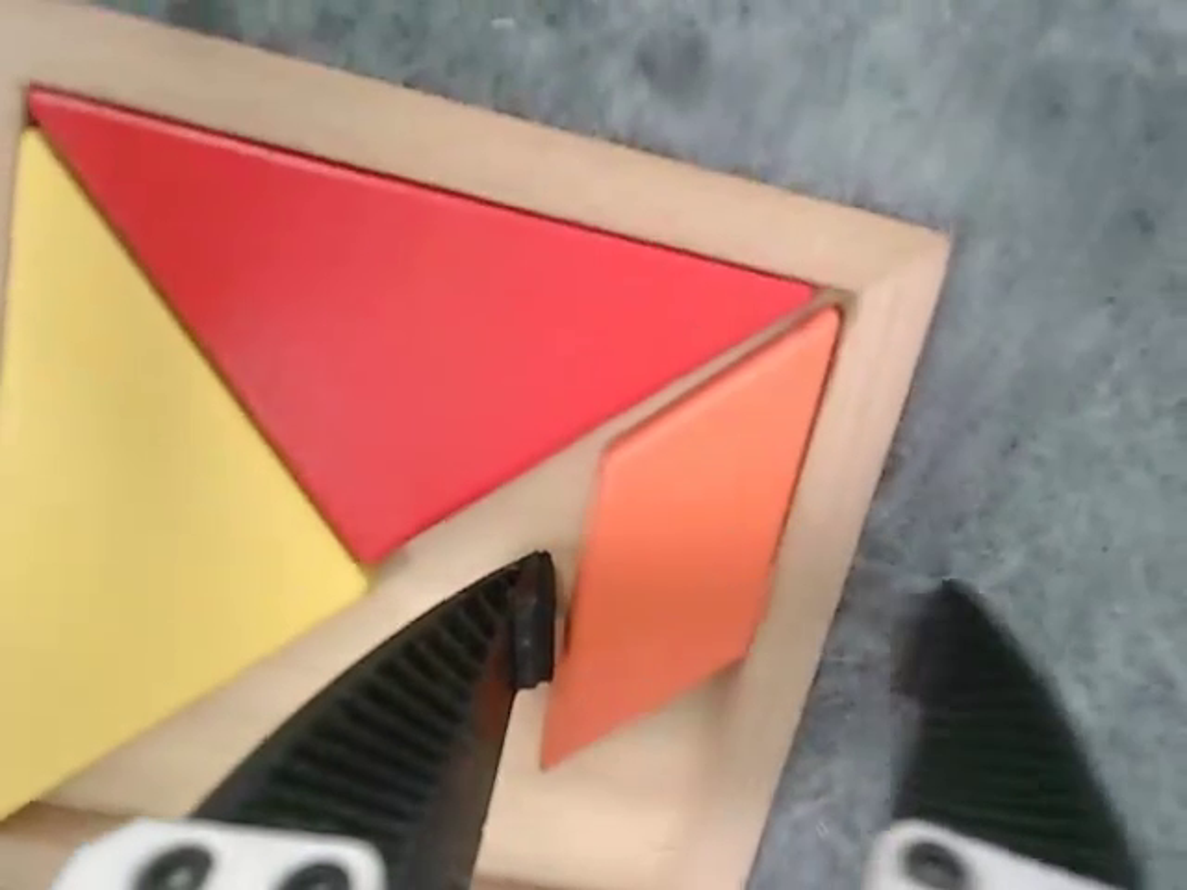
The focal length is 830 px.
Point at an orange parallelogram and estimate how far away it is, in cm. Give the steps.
Position in the image: (696, 540)
Endpoints: (588, 508), (774, 559)
Apparent size = √((774 - 588)² + (559 - 508)²) = 193 px
Real size ≈ 2.6 cm
Depth = focal length · real size / apparent size = 830 · 2.6 / 193 = 11.2 cm
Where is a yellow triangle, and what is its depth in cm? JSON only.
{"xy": [130, 501], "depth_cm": 10.7}
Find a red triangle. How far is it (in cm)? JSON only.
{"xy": [408, 334], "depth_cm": 10.3}
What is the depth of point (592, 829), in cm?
12.8
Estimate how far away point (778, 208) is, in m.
0.101
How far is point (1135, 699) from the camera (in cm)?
12.8
